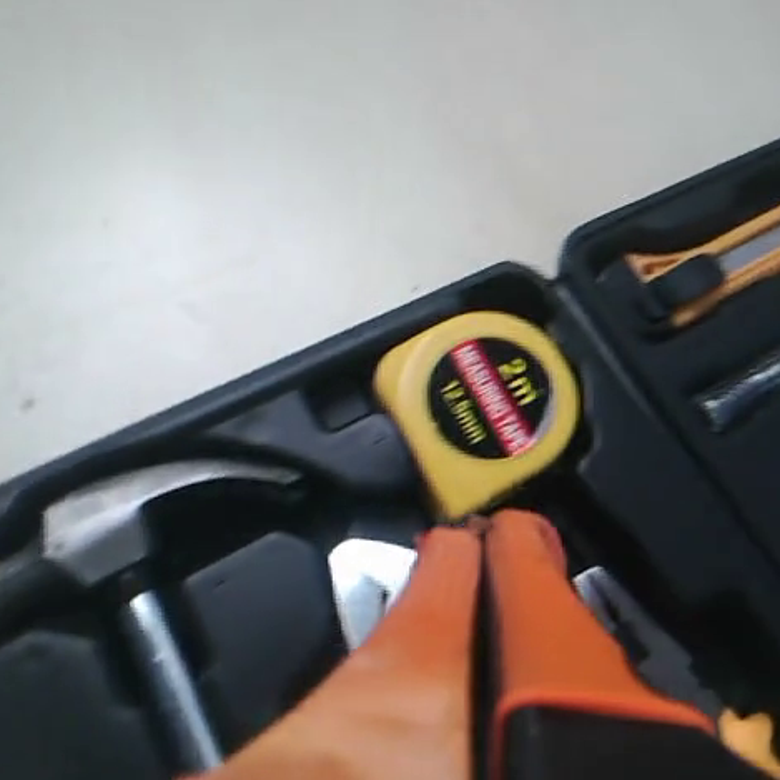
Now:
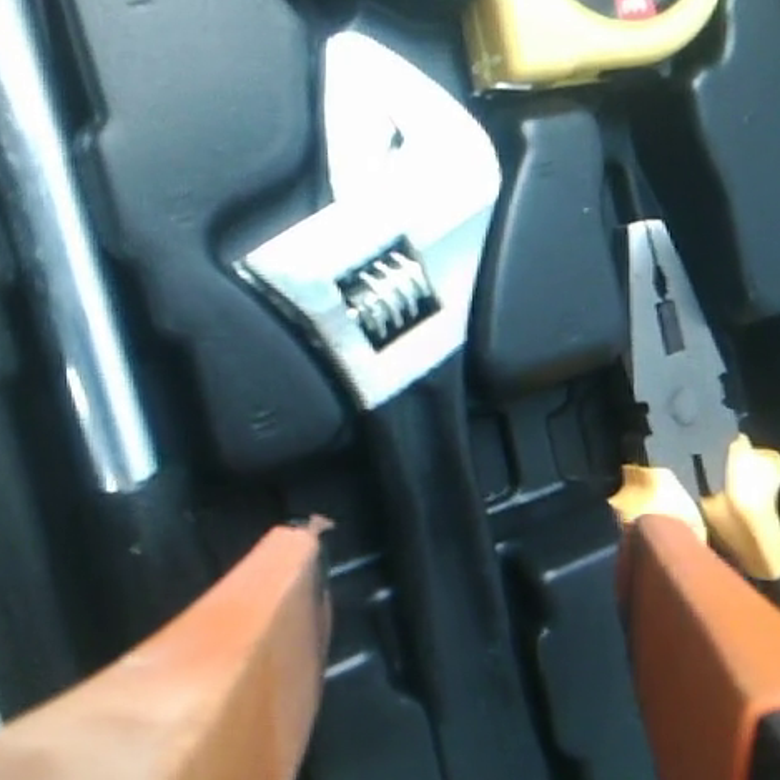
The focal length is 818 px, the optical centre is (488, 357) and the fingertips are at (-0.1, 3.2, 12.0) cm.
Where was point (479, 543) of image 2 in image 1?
out of view
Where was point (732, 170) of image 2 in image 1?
[628, 517]
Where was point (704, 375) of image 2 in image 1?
[675, 669]
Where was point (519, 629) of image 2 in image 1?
out of view
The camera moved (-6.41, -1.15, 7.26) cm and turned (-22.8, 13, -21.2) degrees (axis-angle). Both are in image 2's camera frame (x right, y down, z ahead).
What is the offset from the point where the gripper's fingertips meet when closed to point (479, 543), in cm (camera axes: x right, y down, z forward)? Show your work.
Same point in image 1: out of view, so can't triangulate
Depth by eye ≈ 14.5 cm
Right of the camera = (x - centre x) · depth / focal length = (479 - 488) · 14.5 / 818 = -0.2 cm
Down from the camera = (y - centre y) · depth / focal length = (543 - 357) · 14.5 / 818 = 3.3 cm
Offset = (right, down, depth) - fingertips = (-0.2, 3.3, 14.5) - (-0.1, 3.2, 12.0) = (-0.1, 0.1, 2.5) cm
If I closed now, would that point be between the fingertips? no
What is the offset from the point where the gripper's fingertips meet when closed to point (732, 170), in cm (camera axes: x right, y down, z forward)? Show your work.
Same point in image 1: (628, 517)
Lens distortion: small
Without the rotation = (628, 517) rotated by (22.8, -13, 21.2) degrees = (436, 198)
Shift in x = 436 - 732 = -296 px
Pixels from centre = 436 - 488 = -52 px
Depth = (focal length · move right - pixels from centre · move ahead) / shift = (818 · (-6.41) - (-52) · 7.26) / (-296) = (-5243.38 - (-377.52)) / (-296) = -4865.86 / (-296) = 16.4 cm
Right of the camera = (x - centre x) · depth / focal length = (732 - 488) · 16.4 / 818 = 4.9 cm
Down from the camera = (y - centre y) · depth / focal length = (170 - 357) · 16.4 / 818 = -3.7 cm
Offset = (right, down, depth) - fingertips = (4.9, -3.7, 16.4) - (-0.1, 3.2, 12.0) = (5.0, -6.9, 4.4) cm
If I closed now, would that point be between the fingertips? no
